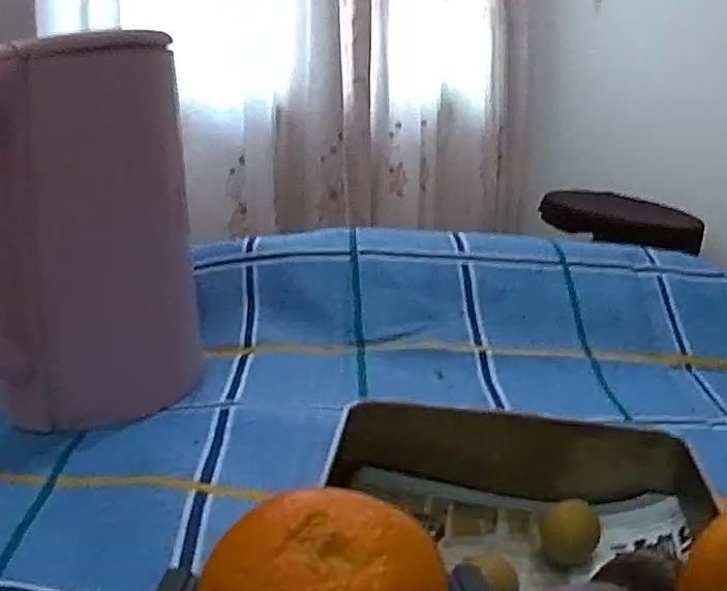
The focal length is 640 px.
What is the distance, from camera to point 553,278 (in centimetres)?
44.8

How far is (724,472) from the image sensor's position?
0.953 ft

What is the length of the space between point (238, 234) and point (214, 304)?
0.858 metres

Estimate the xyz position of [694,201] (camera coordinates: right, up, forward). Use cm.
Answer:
(134.5, 44.0, 232.9)

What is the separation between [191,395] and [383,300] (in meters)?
0.147

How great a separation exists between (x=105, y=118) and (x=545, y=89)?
8.277 ft

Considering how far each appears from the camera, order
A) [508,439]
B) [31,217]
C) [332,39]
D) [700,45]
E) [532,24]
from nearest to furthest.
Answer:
[508,439], [31,217], [332,39], [700,45], [532,24]

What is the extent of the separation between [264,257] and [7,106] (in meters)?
0.231

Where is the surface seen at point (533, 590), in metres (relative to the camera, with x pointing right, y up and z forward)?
(0.066, -0.108, 0.214)

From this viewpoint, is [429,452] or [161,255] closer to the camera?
[429,452]

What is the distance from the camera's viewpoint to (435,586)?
0.098 m

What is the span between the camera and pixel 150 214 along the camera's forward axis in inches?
12.84

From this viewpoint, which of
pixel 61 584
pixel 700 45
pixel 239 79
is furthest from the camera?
pixel 700 45

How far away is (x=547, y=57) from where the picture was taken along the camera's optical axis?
2471 millimetres

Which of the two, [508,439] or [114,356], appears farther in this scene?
[114,356]

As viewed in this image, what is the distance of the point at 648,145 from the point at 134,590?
261.8 centimetres

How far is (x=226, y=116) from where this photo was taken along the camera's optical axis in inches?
48.03

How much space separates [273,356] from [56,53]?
0.759ft

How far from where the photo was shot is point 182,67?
1.118 metres

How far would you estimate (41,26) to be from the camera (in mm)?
825

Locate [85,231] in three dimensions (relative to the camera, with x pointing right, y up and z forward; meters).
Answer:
(-0.139, 0.037, 0.298)

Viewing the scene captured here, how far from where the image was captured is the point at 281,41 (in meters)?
1.323
